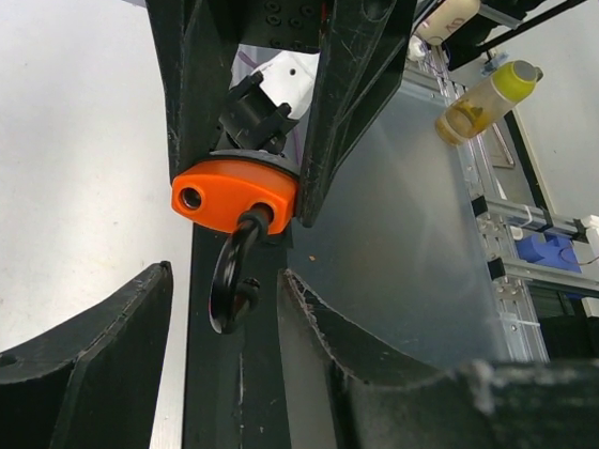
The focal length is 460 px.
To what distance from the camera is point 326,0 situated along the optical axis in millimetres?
167

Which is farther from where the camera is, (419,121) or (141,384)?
(419,121)

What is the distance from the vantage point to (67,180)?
1.663 ft

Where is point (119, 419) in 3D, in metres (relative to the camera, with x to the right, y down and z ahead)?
(-0.036, 0.039, 0.088)

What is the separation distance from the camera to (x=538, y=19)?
4.937ft

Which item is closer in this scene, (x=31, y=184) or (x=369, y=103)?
(x=369, y=103)

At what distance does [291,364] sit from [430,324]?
628 millimetres

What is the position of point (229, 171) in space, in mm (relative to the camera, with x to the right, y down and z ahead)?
(-25, -18, 159)

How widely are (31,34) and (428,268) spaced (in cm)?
65.7

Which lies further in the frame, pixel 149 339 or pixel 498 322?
pixel 498 322

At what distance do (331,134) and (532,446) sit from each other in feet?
0.44

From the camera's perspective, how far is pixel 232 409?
0.49 metres

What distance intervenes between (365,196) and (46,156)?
463 millimetres

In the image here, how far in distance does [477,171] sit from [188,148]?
0.82 m

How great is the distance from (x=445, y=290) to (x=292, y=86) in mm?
418

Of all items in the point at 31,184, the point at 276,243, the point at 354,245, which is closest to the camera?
the point at 31,184

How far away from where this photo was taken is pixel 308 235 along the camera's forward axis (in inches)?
25.71

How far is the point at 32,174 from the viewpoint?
0.49 metres

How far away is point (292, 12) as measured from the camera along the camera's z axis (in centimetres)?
18.2

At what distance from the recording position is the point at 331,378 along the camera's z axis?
0.212ft

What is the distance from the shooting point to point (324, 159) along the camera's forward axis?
162mm

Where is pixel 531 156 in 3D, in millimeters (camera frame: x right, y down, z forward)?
(1173, -348, 2531)

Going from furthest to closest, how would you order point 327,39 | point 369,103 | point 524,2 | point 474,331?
point 524,2 → point 474,331 → point 369,103 → point 327,39
